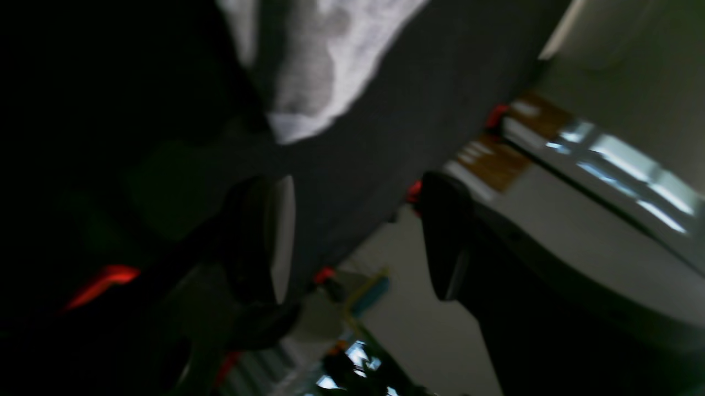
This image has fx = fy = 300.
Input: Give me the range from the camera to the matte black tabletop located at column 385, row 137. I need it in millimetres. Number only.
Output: 321
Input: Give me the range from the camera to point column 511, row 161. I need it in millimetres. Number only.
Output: 1767
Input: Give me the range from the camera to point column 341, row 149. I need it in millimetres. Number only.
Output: 272
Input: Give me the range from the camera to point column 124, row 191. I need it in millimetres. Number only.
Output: 147
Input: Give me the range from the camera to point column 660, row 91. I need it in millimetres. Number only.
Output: 522
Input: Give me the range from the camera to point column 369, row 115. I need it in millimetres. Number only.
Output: 265
